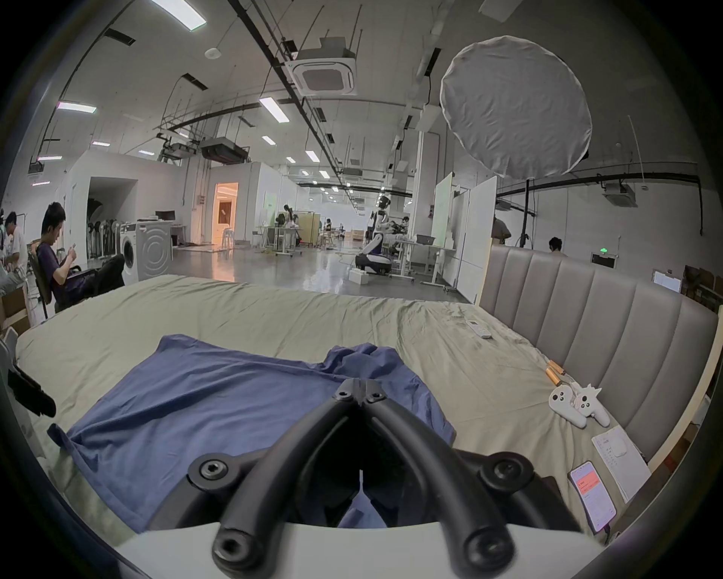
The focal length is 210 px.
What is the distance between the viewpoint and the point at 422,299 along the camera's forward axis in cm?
289.5

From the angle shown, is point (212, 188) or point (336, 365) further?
point (212, 188)

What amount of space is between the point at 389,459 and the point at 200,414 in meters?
0.38

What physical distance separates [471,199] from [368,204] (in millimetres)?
4598

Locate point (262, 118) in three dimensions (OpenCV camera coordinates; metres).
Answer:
(-3.192, -5.510, 4.952)

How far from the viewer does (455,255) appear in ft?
11.77

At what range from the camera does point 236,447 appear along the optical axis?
22.5cm

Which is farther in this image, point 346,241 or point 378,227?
point 346,241

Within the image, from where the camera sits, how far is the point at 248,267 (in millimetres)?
3810

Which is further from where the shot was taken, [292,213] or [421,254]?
[292,213]

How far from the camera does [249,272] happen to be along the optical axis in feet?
11.57

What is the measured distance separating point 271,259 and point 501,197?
9414 millimetres

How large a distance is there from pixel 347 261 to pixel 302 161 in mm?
4730

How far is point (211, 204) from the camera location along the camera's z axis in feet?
19.67

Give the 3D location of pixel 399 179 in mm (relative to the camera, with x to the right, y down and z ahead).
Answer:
(1342, -3905, 6837)

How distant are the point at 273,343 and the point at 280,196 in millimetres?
7956

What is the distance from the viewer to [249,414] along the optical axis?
295mm

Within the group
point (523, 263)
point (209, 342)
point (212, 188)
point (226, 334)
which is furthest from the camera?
point (212, 188)

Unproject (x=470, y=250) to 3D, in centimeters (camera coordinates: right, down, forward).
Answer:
(164.0, -60.3, 293.9)

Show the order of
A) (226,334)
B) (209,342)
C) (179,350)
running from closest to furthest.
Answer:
(179,350)
(209,342)
(226,334)

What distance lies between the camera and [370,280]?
3.67 meters

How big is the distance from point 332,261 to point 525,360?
487.9 cm

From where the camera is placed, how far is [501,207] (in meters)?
7.39
